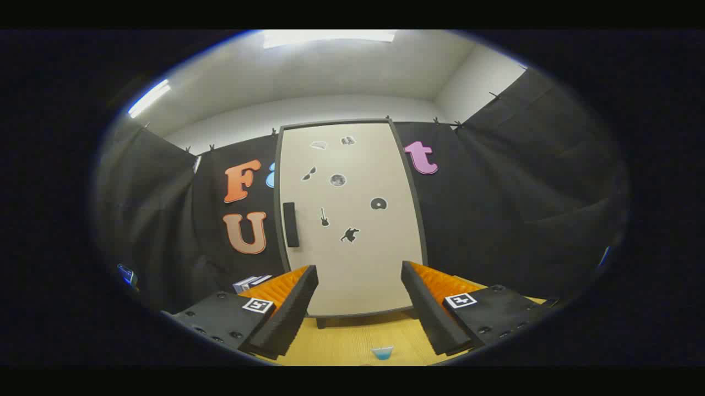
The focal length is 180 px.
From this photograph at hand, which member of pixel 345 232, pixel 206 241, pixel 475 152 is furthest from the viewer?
pixel 475 152

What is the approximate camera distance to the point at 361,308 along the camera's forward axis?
47.2cm

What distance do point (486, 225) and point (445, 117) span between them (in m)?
2.268

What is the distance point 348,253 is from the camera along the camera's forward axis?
0.488 m

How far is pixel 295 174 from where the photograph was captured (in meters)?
0.527

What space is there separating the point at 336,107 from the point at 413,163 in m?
1.635

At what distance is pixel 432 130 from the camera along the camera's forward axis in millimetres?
1211

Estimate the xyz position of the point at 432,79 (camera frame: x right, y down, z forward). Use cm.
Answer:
(118.7, -226.3, 195.1)

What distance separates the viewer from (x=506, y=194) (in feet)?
2.859

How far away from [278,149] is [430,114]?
269.9 centimetres

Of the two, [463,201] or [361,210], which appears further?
[463,201]

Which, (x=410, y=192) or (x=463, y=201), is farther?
(x=463, y=201)

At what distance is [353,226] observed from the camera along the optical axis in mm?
505

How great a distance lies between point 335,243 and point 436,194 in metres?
0.794

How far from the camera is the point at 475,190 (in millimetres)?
1056

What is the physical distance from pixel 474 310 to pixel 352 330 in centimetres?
56.9

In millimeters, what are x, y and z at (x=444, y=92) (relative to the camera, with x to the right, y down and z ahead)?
(1444, -2148, 2143)

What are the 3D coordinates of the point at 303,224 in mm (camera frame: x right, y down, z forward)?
(-150, 63, 492)

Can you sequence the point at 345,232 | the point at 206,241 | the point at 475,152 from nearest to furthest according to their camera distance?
the point at 345,232, the point at 206,241, the point at 475,152

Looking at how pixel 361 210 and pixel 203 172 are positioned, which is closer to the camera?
pixel 361 210

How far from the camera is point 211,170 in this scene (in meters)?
0.967

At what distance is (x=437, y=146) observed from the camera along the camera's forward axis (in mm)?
1152

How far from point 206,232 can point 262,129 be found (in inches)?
59.55
